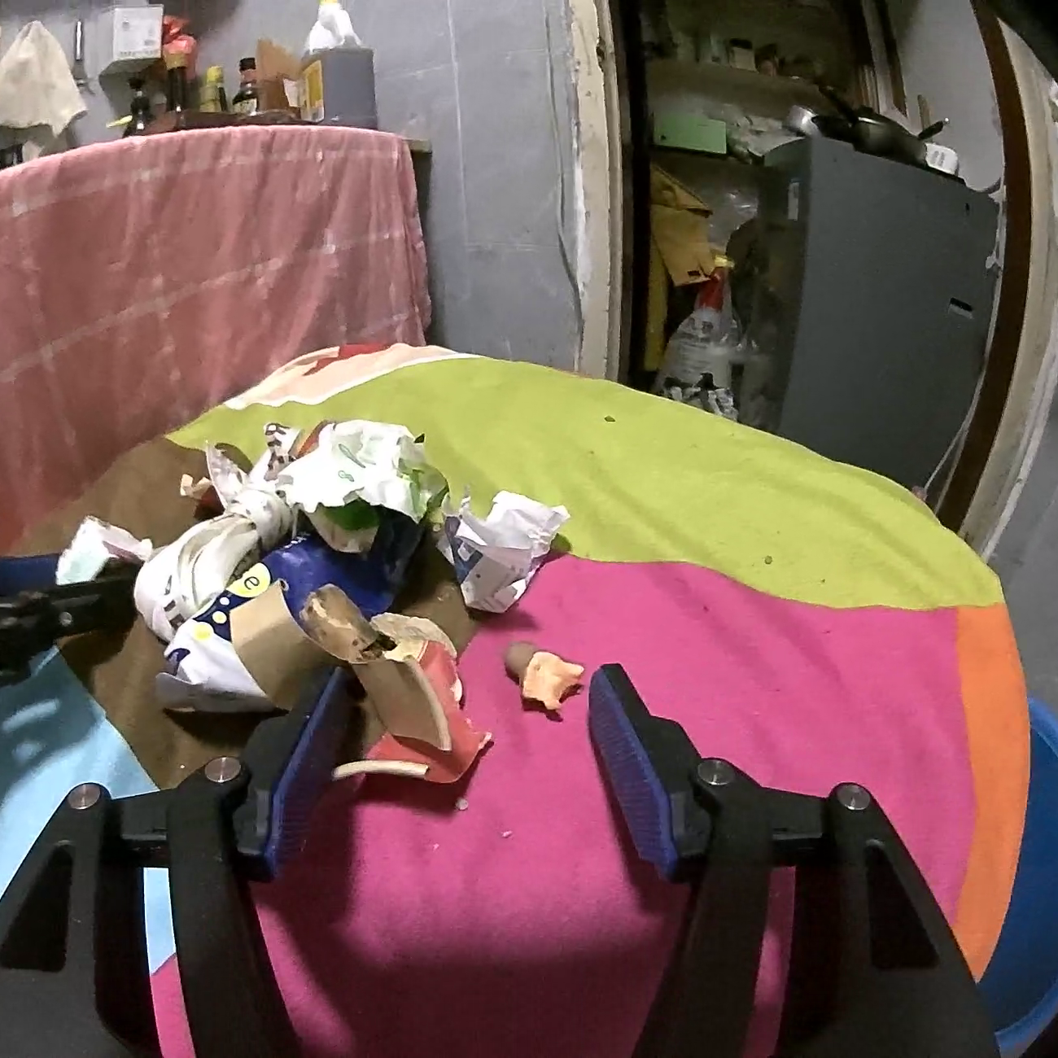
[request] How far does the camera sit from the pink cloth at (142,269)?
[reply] 271 millimetres
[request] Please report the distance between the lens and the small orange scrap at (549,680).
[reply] 128 millimetres
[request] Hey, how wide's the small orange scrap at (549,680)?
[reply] 21 millimetres
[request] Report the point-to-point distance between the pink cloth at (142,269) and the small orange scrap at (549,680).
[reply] 378 millimetres
